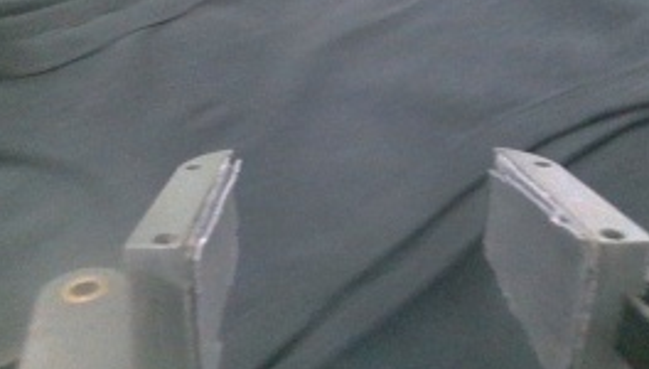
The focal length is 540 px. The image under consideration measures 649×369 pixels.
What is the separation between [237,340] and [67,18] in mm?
204

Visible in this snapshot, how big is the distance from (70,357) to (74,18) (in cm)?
26.3

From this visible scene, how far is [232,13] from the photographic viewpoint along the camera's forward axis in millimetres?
260

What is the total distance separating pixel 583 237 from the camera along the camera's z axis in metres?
0.072

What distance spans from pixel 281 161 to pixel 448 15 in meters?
0.106

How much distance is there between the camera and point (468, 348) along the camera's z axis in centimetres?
16.1

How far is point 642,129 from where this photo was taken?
7.58 inches

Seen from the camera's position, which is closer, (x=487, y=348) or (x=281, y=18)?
(x=487, y=348)

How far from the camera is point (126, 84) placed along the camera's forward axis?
0.240 metres

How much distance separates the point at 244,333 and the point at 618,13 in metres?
0.202

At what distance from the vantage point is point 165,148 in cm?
21.8

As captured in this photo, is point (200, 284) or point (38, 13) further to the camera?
point (38, 13)

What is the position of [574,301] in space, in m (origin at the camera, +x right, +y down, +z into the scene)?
(0.034, 0.016, 0.074)

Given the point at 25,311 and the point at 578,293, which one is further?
the point at 25,311

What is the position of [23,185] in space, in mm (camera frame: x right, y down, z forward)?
(-123, 0, 216)

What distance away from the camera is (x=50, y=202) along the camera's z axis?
21.0 cm

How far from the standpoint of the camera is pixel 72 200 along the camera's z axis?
0.209 metres

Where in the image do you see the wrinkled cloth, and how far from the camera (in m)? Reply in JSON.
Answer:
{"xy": [384, 20], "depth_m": 0.242}
